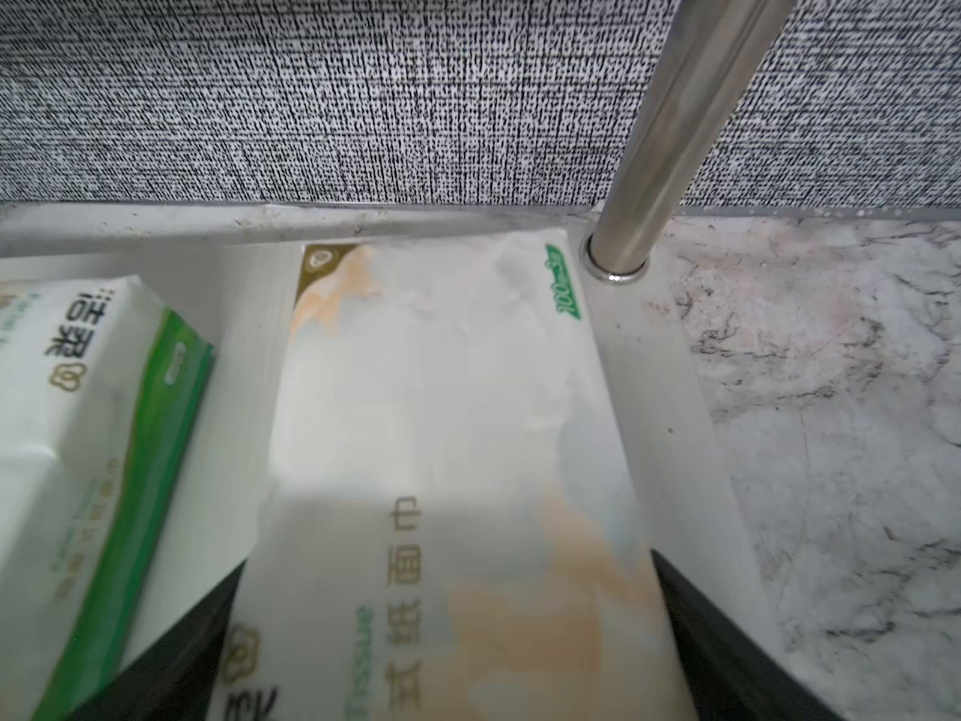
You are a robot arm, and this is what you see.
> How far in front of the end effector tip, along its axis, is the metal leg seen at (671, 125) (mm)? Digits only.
75
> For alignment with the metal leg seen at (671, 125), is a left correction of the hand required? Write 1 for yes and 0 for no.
0
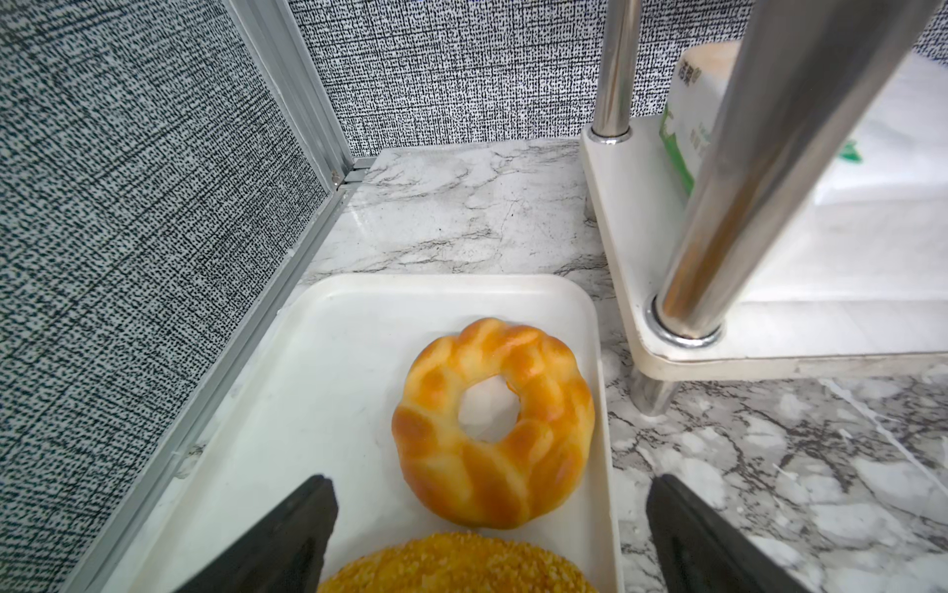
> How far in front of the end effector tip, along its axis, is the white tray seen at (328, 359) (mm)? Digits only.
123
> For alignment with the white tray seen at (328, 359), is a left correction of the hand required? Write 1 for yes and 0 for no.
1
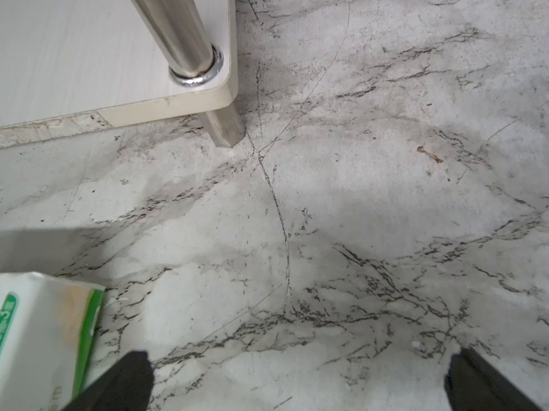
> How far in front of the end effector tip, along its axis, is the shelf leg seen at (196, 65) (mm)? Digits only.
115
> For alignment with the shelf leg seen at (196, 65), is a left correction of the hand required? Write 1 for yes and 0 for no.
1
